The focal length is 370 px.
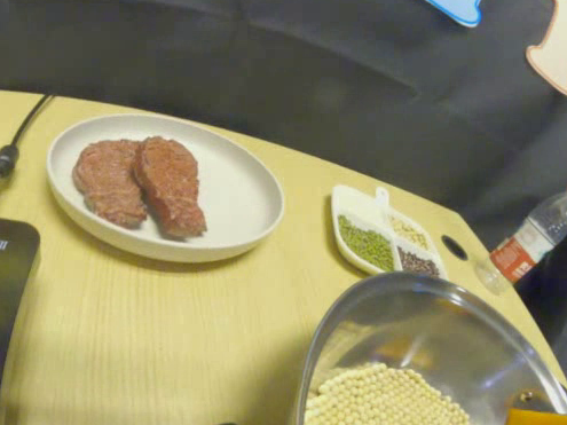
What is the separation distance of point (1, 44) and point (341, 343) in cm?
57.7

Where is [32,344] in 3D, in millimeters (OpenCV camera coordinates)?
(-139, 77, 156)

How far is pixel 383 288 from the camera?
21.8cm

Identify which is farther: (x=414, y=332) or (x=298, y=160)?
(x=298, y=160)

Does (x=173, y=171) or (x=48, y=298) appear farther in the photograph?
(x=173, y=171)

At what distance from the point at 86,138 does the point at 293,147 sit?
345 mm

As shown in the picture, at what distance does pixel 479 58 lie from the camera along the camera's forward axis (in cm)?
55.1

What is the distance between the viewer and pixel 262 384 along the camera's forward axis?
8.03 inches

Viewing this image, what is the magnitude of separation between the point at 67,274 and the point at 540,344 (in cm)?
65.4

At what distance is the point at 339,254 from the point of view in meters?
0.37

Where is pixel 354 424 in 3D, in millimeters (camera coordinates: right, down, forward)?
(47, 141, 183)

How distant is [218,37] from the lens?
0.45 meters

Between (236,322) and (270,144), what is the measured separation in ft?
1.21

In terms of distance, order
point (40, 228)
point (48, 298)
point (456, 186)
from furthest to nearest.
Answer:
1. point (456, 186)
2. point (40, 228)
3. point (48, 298)

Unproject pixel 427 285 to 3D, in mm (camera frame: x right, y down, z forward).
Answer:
(103, 55, 242)

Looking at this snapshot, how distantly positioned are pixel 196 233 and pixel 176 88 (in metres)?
0.32

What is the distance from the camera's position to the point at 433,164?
0.68 metres

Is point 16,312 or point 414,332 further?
point 414,332

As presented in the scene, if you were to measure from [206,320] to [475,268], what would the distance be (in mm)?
488

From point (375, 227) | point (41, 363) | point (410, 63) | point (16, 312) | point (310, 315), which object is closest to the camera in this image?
point (16, 312)

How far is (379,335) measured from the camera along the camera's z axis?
235mm

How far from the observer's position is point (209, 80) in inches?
19.23

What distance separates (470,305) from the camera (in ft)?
0.82
